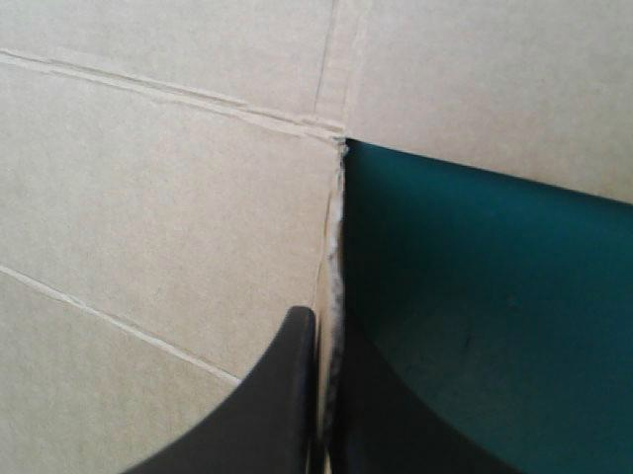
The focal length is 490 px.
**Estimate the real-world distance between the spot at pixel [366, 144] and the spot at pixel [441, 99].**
About 24 millimetres.

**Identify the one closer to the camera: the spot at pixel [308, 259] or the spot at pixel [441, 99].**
The spot at pixel [441, 99].

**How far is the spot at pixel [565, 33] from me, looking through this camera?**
About 110 millimetres.

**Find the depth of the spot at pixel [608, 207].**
About 115 millimetres.

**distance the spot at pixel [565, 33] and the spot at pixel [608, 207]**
About 41 millimetres.

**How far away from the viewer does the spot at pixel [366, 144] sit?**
About 139 millimetres.

